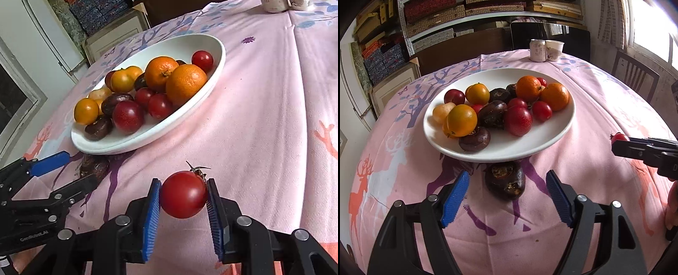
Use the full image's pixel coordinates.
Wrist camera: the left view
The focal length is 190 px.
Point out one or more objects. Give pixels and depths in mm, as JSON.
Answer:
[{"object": "smooth red tomato", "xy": [184, 194], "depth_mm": 109}]

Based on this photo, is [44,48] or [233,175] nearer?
[233,175]

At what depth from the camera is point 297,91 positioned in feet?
0.52

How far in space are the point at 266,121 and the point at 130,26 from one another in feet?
4.36

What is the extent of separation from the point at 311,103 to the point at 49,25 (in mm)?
1740

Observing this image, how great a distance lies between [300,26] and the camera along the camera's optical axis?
23.1cm

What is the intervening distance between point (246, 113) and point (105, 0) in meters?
1.57

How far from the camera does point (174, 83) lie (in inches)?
7.58

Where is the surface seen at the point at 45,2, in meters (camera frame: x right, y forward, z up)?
(-1.051, 1.056, 1.096)

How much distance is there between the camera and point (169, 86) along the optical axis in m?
0.20

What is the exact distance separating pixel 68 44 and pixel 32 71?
0.41 m

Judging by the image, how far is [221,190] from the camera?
141 millimetres

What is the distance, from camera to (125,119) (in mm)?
218

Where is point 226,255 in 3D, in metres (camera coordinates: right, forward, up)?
(0.023, 0.066, -0.048)

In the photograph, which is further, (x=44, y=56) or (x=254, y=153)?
(x=44, y=56)

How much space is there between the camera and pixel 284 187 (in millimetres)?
115

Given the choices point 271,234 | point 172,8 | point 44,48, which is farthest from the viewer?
point 44,48

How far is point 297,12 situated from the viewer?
10.60 inches
